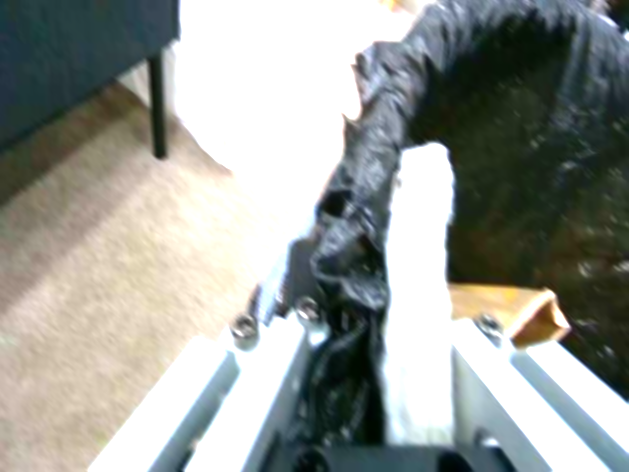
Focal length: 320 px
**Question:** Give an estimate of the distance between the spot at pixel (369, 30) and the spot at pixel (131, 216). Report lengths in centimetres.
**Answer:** 117.3 centimeters

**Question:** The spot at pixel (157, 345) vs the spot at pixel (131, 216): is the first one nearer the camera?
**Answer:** yes

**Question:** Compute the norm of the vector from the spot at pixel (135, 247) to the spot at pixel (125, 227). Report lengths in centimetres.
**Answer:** 3.8 centimeters

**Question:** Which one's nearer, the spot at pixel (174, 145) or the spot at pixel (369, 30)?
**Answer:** the spot at pixel (174, 145)

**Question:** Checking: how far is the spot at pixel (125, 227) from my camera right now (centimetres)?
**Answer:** 55.8 centimeters

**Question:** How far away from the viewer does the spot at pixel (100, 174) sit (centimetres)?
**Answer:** 59.7 centimeters

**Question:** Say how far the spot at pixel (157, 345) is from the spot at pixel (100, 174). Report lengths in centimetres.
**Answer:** 29.1 centimeters

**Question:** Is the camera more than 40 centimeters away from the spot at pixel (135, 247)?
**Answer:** yes

